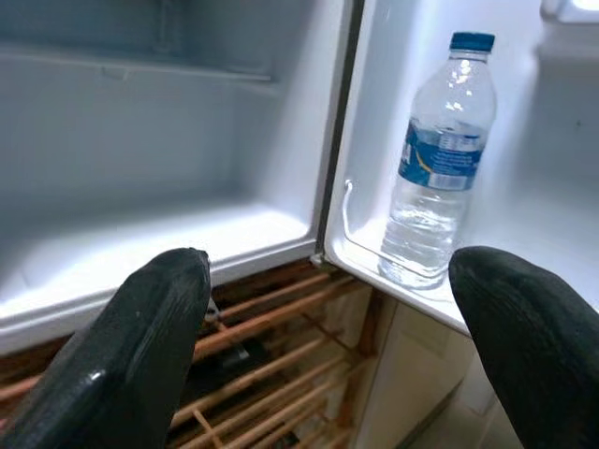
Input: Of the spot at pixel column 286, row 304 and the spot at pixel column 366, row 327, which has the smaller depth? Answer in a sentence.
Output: When the spot at pixel column 286, row 304 and the spot at pixel column 366, row 327 are compared by distance to the camera, the closer is the spot at pixel column 286, row 304.
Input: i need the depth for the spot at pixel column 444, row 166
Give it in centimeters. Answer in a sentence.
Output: The range from the camera to the spot at pixel column 444, row 166 is 29.9 cm.
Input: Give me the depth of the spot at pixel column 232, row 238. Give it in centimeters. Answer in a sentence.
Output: From the viewpoint of this photo, the spot at pixel column 232, row 238 is 41.8 cm away.
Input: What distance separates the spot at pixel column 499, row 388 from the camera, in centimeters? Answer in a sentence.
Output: By my estimate, the spot at pixel column 499, row 388 is 8.0 cm from the camera.
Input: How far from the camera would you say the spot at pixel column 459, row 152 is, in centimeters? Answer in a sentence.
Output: The photo places the spot at pixel column 459, row 152 at a depth of 29.2 cm.
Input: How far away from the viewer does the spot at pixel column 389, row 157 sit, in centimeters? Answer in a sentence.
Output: The camera's distance to the spot at pixel column 389, row 157 comes out to 38.0 cm.
